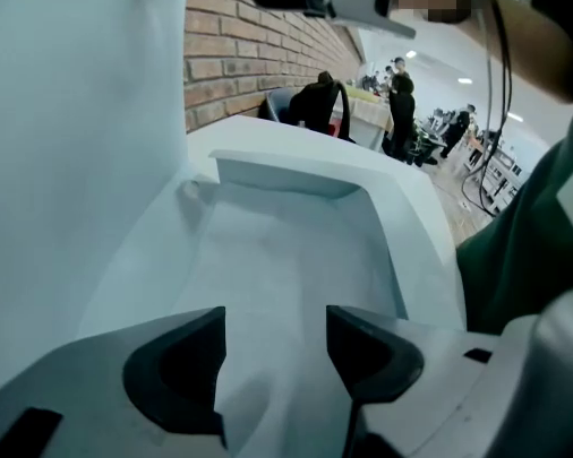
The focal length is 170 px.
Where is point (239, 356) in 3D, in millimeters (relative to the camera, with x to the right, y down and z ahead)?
(-37, 107, 119)

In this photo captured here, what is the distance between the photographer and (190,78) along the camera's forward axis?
0.956 feet

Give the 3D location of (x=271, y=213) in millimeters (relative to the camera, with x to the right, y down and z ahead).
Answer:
(-19, -20, 213)

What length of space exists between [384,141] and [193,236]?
1912 millimetres

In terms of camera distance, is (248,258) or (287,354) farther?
(248,258)

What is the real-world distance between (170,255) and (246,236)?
0.088m

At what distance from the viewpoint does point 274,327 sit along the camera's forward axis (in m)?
0.139

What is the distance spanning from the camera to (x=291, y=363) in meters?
0.122

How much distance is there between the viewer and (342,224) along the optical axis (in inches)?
8.32

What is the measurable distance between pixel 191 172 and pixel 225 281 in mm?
202

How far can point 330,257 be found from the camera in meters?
0.186

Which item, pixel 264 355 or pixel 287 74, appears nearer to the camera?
pixel 264 355

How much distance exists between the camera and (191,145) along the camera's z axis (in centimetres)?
32.4

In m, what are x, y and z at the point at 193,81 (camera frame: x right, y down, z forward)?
(-0.217, -0.358, 0.302)

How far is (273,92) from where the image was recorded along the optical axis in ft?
1.901

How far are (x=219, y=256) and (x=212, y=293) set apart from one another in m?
0.041

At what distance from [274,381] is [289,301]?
0.234ft

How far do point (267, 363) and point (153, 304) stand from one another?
0.392 feet

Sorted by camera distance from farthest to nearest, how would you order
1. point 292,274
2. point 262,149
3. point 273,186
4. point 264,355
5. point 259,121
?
1. point 259,121
2. point 262,149
3. point 273,186
4. point 292,274
5. point 264,355

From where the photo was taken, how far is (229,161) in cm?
20.0

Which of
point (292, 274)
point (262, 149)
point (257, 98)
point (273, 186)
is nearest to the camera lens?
point (292, 274)

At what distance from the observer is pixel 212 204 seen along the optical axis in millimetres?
216
